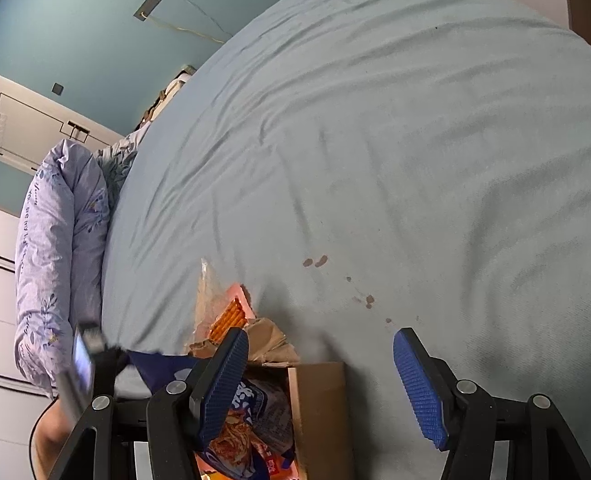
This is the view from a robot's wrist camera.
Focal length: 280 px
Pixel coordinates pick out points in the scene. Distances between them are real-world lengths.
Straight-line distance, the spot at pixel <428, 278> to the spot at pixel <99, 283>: 99.9cm.
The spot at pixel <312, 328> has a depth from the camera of 24.5cm.
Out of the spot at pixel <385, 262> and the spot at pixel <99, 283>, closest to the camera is the spot at pixel <385, 262>.
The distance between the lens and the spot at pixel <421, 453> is 14.7cm.
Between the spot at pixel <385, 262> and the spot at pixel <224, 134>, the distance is 38.8cm.
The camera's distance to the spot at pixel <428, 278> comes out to 19.2cm.
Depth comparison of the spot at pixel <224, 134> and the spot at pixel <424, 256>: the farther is the spot at pixel <224, 134>.
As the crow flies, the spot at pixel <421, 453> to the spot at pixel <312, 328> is 14.7cm.
